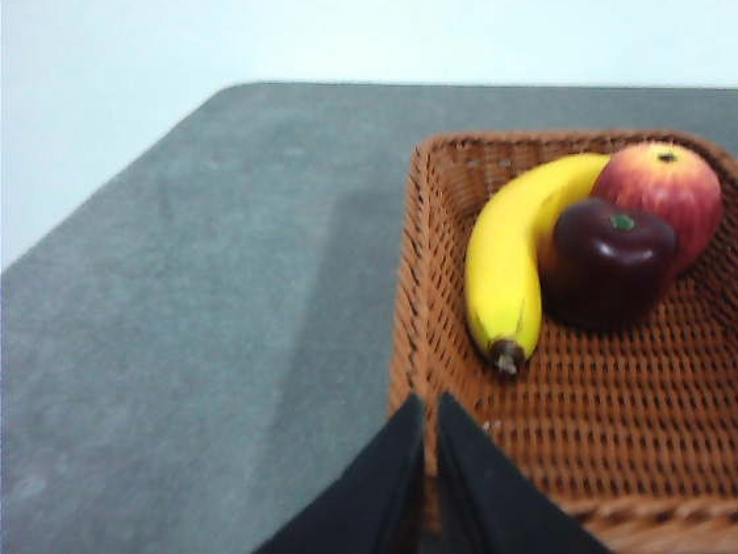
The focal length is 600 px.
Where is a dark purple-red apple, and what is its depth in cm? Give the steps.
Position in the image: (608, 261)
Endpoints: (589, 329), (625, 210)
Span in the image = √((625 - 589)² + (329 - 210)²) = 124 px
True span ≈ 5.9 cm
Depth = focal length × true span / span in the image = 600 × 5.9 / 124 = 28.5 cm
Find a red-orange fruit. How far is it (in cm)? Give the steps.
Position in the image: (664, 188)
Endpoints: (620, 150), (710, 238)
Span in the image = √((710 - 620)² + (238 - 150)²) = 126 px
True span ≈ 6.7 cm
Depth = focal length × true span / span in the image = 600 × 6.7 / 126 = 31.9 cm
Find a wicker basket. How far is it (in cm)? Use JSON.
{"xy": [658, 466], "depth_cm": 23.7}
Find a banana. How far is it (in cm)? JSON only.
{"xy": [507, 261], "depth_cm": 28.6}
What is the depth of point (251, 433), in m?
0.261
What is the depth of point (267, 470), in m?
0.245
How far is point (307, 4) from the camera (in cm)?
64.8
